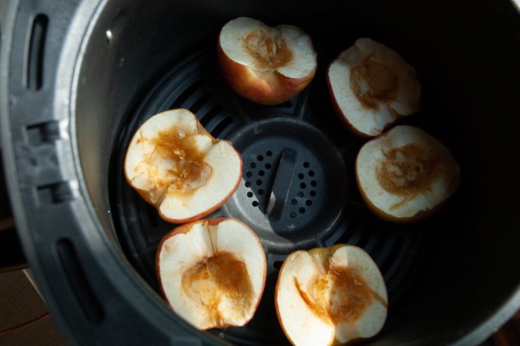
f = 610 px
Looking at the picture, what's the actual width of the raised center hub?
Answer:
The raised center hub: about 8.4 centimetres.
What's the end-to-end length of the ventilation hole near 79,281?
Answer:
Roughly 4.2 centimetres at its longest.
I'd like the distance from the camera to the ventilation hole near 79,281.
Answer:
27.9 centimetres from the camera.
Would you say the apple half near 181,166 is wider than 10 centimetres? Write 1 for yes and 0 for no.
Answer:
0
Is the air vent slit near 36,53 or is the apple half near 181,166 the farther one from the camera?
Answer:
The apple half is the farther one.
